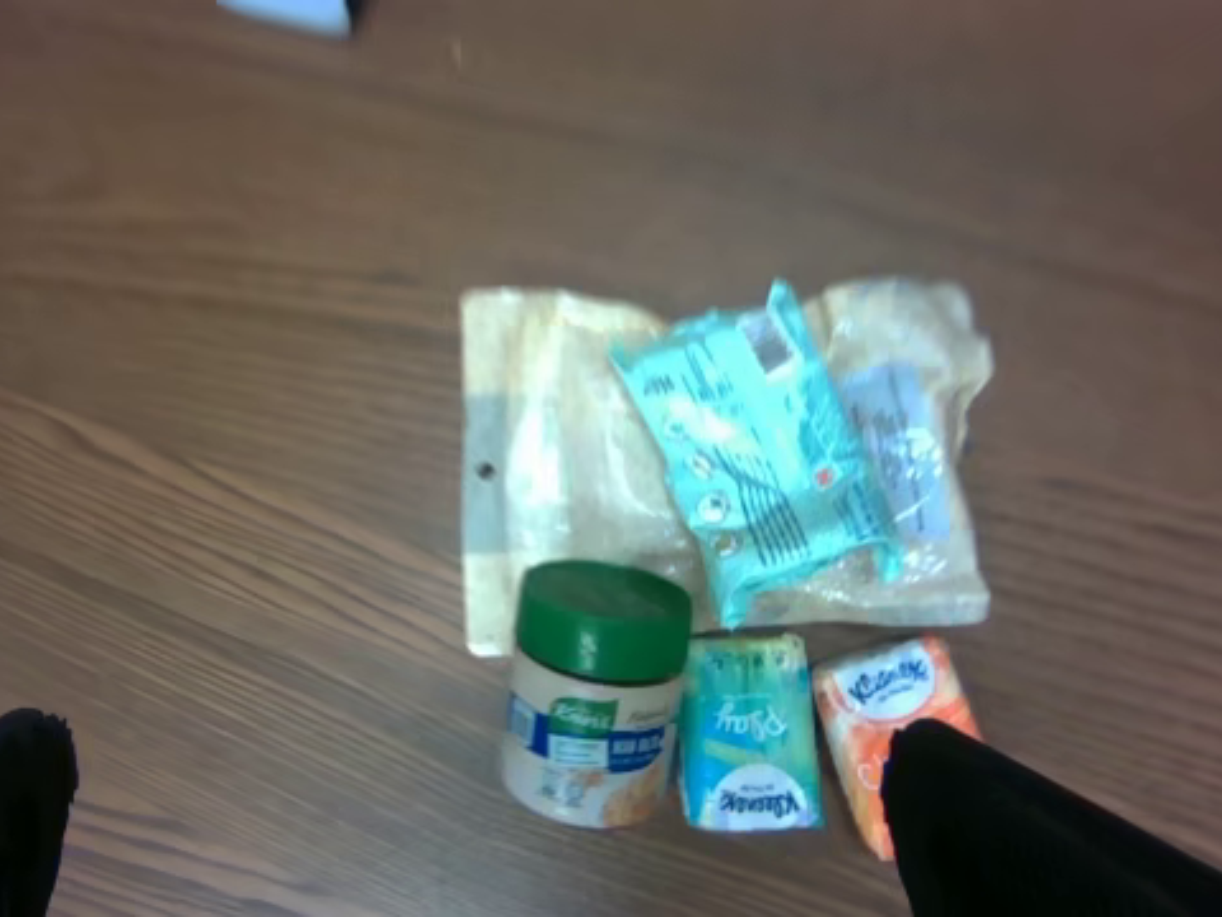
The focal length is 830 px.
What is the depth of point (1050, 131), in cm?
35.5
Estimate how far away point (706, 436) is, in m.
0.32
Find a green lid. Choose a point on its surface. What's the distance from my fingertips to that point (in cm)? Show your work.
Where the fingertips would meet: at (492, 758), depth ≈ 9.5 cm
Green lid: at (607, 615), depth ≈ 28.7 cm
Forward = object depth - fingertip depth = 28.7 - 9.5 = 19.2 cm
Right of the fingertips ≈ 3.9 cm
Down from the fingertips ≈ 2.1 cm
Total distance = √(forward² + right² + down²) = √(19.2² + 3.9² + 2.1²) = 19.7 cm
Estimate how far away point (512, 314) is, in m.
0.35
